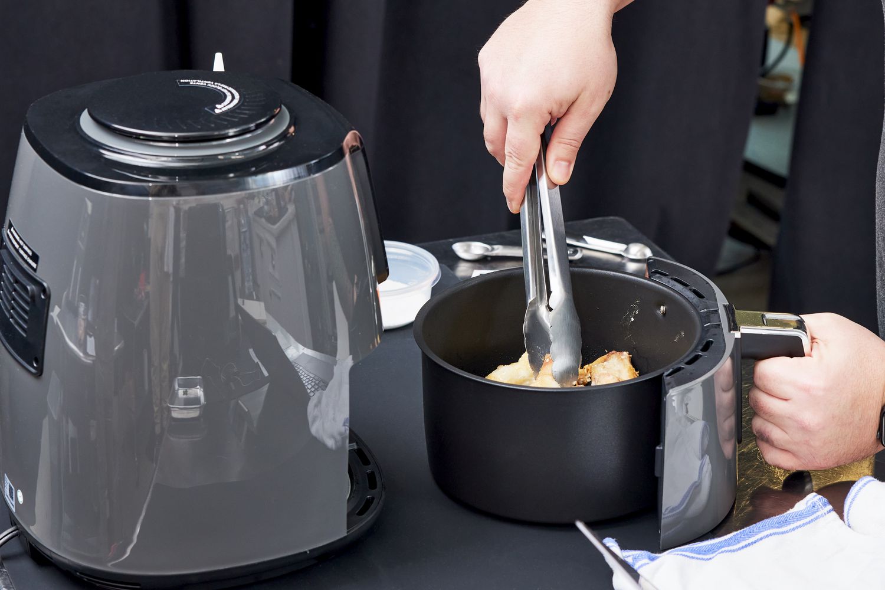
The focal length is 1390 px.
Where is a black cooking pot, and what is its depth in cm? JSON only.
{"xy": [566, 423], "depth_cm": 108.6}
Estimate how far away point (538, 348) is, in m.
1.23
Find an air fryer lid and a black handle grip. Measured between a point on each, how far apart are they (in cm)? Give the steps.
Air fryer lid: at (186, 134), depth ≈ 98.6 cm
Black handle grip: at (772, 334), depth ≈ 117.7 cm
Gap in the image plane ≈ 48.3 cm
Depth gap = 117.7 - 98.6 = 19.1 cm
Distance = √(gap in the image plane² + depth gap²) = √(48.3² + 19.1²) = 51.9 cm
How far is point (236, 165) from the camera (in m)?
0.99
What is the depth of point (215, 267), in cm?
98.8
